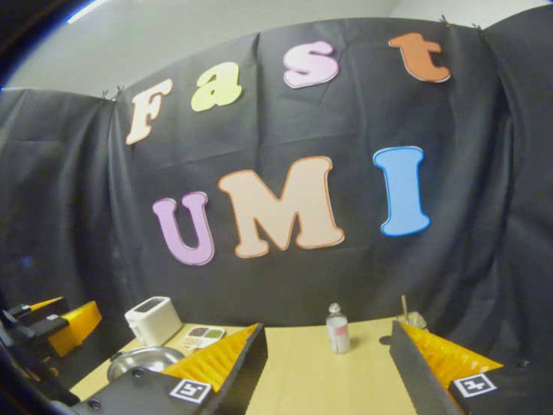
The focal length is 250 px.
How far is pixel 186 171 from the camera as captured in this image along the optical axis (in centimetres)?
80.4

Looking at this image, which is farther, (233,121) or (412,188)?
(233,121)

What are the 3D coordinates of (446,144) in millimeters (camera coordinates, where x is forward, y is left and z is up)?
(608, -521, 244)

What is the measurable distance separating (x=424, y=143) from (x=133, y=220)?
3.663 ft

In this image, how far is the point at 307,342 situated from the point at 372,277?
13.03 inches

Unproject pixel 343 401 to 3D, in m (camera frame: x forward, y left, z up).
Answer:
(0.369, -0.123, -0.502)

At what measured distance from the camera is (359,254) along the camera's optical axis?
28.06 inches

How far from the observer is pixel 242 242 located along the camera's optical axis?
784 mm

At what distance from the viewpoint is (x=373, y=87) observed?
0.635 m

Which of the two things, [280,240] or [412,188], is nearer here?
[412,188]

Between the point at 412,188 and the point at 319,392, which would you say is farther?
the point at 412,188

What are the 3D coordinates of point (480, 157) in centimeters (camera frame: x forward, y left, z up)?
(55.5, -63.4, 20.5)

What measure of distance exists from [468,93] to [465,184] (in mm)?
388

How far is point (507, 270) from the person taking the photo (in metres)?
0.518

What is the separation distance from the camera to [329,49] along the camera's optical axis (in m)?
0.662

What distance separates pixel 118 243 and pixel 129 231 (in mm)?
92

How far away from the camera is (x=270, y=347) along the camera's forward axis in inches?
27.01

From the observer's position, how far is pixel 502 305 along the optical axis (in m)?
0.510

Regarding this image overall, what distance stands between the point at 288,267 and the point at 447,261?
54.0cm

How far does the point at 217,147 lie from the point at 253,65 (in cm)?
35.7

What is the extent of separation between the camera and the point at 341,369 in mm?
500
